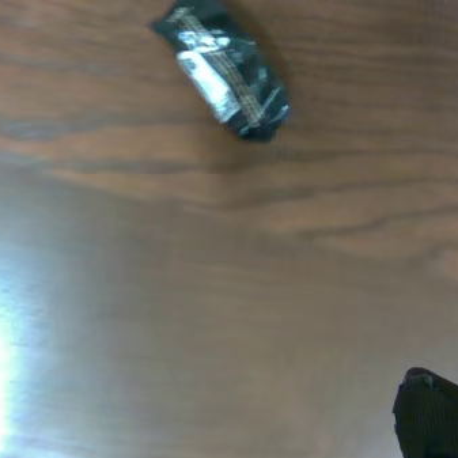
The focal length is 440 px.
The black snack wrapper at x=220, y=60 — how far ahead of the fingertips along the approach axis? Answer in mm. Looks like 156 millimeters.
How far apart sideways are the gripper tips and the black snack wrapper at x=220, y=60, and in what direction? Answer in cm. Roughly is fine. From here, 2 centimeters to the right.
